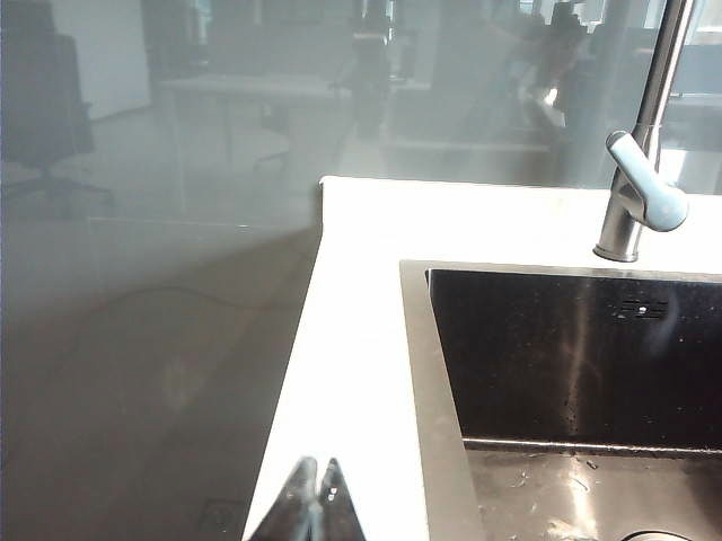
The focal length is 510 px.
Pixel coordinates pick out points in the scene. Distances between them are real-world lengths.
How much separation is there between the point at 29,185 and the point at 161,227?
0.514 ft

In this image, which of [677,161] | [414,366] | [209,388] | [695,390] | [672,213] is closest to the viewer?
[414,366]

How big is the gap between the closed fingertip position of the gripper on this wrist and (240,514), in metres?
0.827

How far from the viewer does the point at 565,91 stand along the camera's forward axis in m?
0.579

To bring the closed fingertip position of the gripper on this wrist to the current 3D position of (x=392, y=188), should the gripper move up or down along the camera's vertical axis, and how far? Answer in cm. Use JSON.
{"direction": "up", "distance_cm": 13.7}

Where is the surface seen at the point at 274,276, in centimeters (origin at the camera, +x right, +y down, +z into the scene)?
(-12.4, 0.6, 66.2)

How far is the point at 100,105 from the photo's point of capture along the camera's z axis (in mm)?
579

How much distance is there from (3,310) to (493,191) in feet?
2.125

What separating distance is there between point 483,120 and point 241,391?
0.486 meters

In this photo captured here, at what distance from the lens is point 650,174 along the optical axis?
471mm

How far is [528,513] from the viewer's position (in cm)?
48.8

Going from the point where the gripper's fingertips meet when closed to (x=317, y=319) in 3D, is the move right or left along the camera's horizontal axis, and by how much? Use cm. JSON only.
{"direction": "left", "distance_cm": 3.0}

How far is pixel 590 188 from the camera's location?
0.623 metres

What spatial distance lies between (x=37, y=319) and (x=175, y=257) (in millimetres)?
211

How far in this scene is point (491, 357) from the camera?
0.536 meters

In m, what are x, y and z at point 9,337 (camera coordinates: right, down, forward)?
(-0.484, 0.088, 0.689)

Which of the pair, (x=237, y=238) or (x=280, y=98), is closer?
(x=280, y=98)

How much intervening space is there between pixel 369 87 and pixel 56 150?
369 mm

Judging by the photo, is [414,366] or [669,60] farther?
[669,60]

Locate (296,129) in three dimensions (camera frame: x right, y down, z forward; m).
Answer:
(-0.086, -0.165, 0.593)

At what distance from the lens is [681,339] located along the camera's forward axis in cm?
53.1

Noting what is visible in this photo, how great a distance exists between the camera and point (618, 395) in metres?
0.553

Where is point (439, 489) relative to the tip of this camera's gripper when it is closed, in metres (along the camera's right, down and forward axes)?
(0.040, 0.061, 0.137)

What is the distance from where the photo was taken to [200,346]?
0.699m

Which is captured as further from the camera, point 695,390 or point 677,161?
point 677,161

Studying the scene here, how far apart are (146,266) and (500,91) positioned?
0.480 meters

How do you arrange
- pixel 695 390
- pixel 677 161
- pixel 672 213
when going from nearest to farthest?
pixel 672 213 → pixel 695 390 → pixel 677 161
